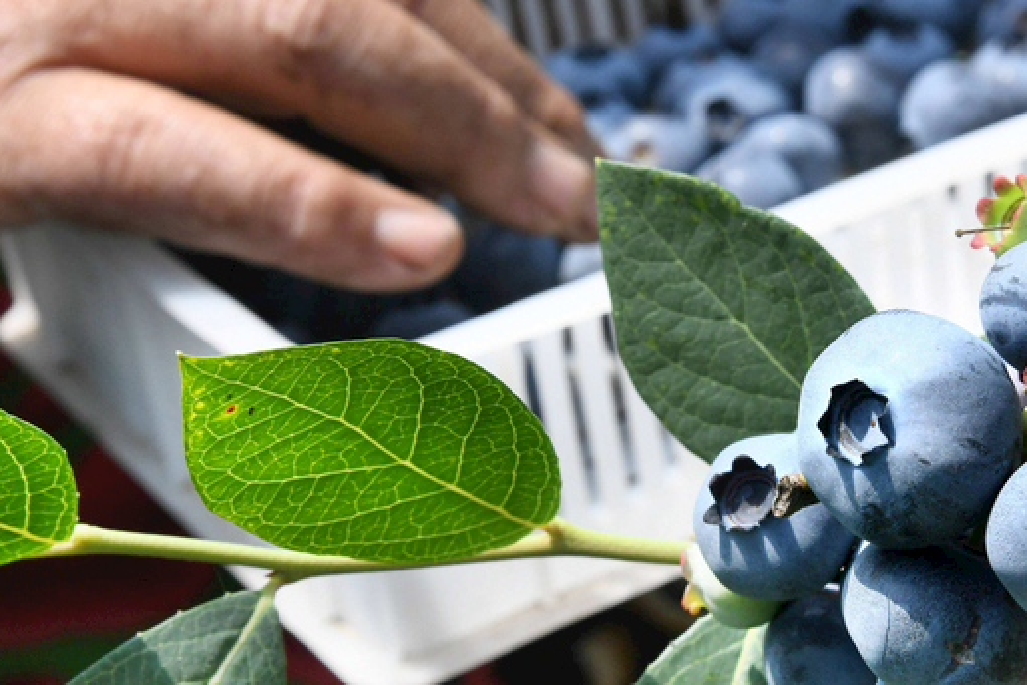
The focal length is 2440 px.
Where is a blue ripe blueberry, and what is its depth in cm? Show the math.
Position in the image: (908, 429)
Opposite edges: (904, 311), (912, 546)
Apparent span = sqrt((912 - 904)**2 + (546 - 311)**2) = 235 px
Physical span ~ 1.7 cm
Distance from the camera = focal length * physical span / apparent span = 2440 * 1.7 / 235 = 17.7 cm
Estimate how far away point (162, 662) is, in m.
0.209
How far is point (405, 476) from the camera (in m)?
0.200
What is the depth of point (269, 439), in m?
0.193
